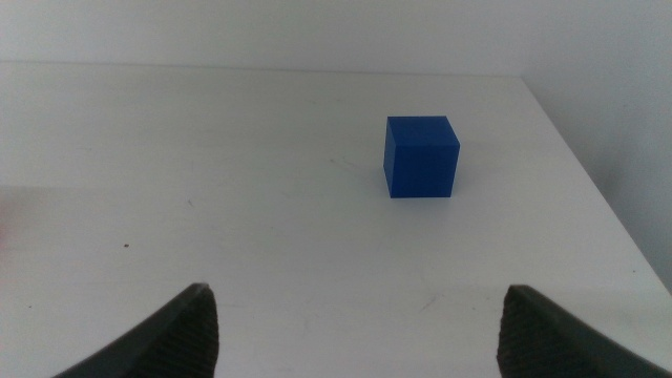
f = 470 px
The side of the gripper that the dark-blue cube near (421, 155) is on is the right.
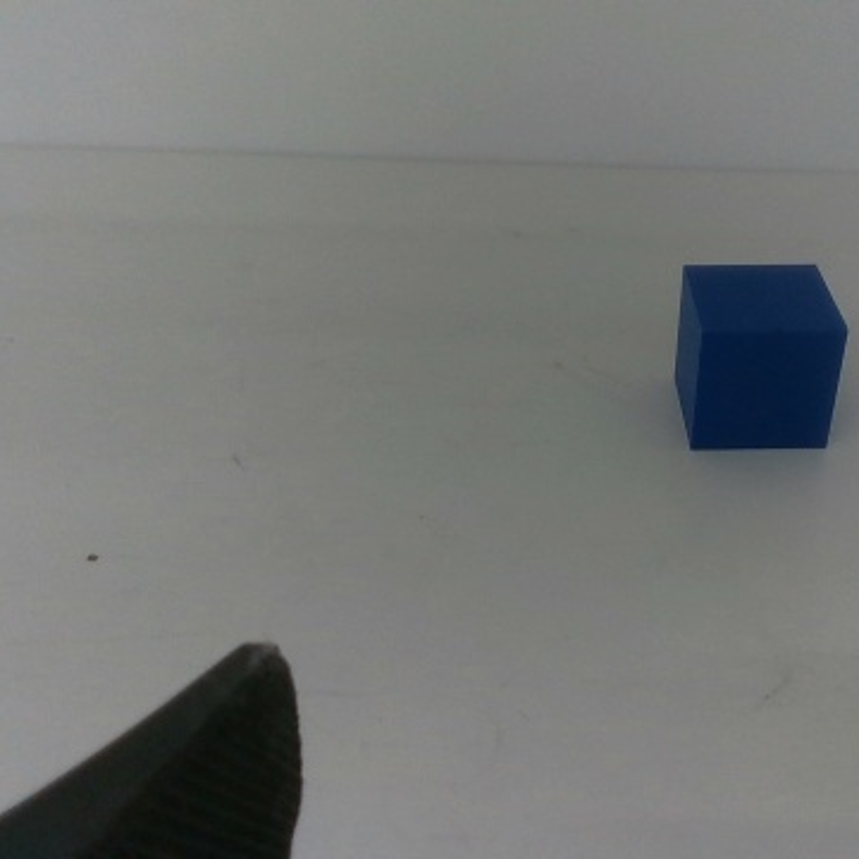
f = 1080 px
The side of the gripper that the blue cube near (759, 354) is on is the right.
